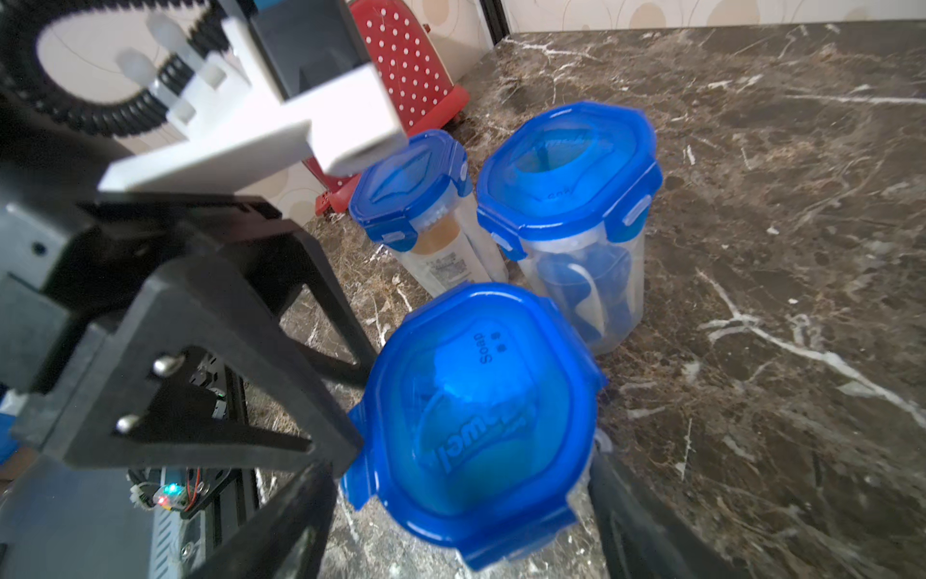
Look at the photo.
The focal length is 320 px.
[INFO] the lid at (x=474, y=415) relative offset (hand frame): 0.1 in right, 0.1 in up, 0.7 in forward.
